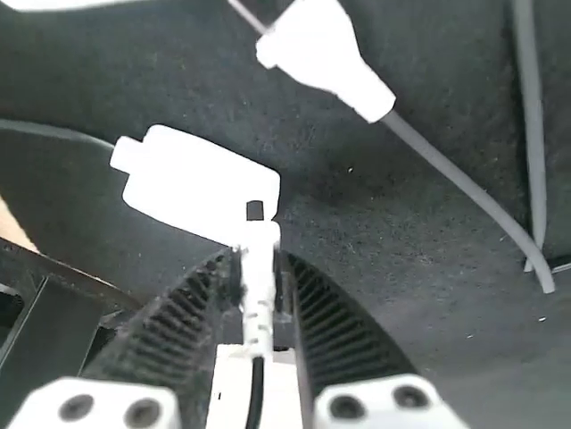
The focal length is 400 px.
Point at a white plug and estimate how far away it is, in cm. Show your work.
Location: (310, 42)
Endpoints: (284, 71), (353, 31)
Span in the image = sqrt((353 - 284)^2 + (71 - 31)^2) = 80 px
Real span ≈ 2.2 cm
Depth = focal length * real span / span in the image = 400 * 2.2 / 80 = 11.0 cm
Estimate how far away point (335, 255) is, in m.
0.184
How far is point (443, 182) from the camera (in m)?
0.148
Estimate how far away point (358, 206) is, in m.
0.159
